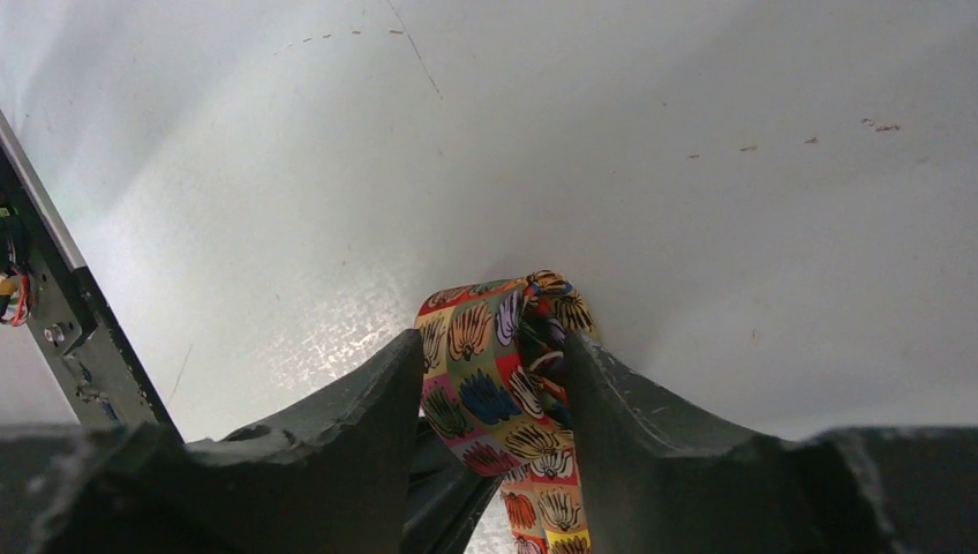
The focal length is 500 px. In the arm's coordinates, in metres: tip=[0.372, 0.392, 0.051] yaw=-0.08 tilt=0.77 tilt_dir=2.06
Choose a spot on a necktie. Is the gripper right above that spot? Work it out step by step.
Necktie: at (494, 326)
Spot straight below the gripper: (490, 337)
Error right in the image ≈ 0.002 m
Error up in the image ≈ 0.004 m
Image right, in the arm's axes = (cos(yaw), sin(yaw)) = (cos(-0.08), sin(-0.08)) = (0.997, -0.080)
Image up, in the arm's axes = (-sin(yaw), cos(yaw)) = (0.080, 0.997)
Move = error right × image right + error up × image up = 0.002 × (0.997, -0.080) + 0.004 × (0.080, 0.997) = (0.002, 0.004) m
Target = tip + move = (0.372, 0.392) + (0.002, 0.004) = (0.374, 0.396) m
Distance to move = √(0.002² + 0.004²) = 0.004 m
Lined up (within 0.02 m)? 0.004 < 0.02, so yes
